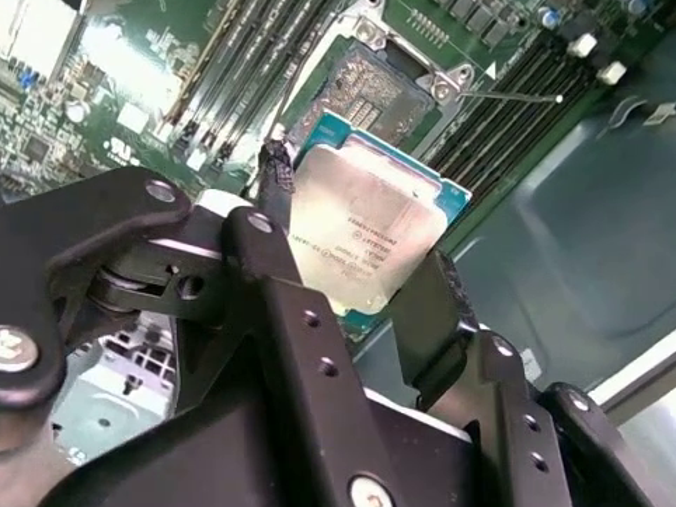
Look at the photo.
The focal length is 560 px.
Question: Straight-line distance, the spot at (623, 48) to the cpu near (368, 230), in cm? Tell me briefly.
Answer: approx 19.7 cm

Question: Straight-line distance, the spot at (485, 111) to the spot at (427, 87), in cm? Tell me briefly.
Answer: approx 3.3 cm

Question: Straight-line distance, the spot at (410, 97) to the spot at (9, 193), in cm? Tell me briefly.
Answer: approx 22.9 cm

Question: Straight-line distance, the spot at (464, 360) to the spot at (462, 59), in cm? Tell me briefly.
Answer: approx 19.1 cm

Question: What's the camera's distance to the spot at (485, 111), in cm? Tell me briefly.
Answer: About 28.4 cm.

